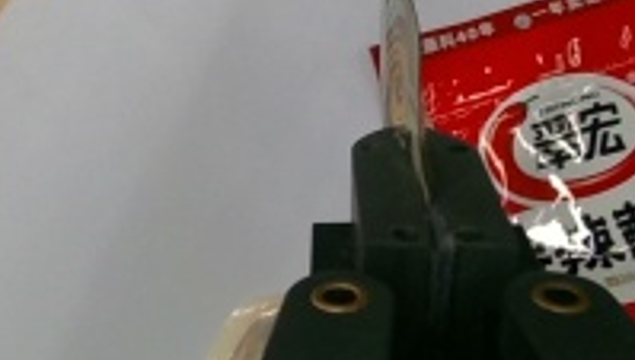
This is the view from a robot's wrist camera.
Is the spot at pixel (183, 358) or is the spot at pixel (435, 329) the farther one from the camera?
The spot at pixel (183, 358)
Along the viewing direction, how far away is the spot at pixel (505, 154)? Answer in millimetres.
Approximately 327 millimetres
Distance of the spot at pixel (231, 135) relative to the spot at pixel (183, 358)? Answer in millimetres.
Approximately 116 millimetres
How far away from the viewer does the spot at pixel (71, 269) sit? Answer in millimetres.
Approximately 362 millimetres
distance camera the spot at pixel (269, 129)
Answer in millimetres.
Approximately 366 millimetres
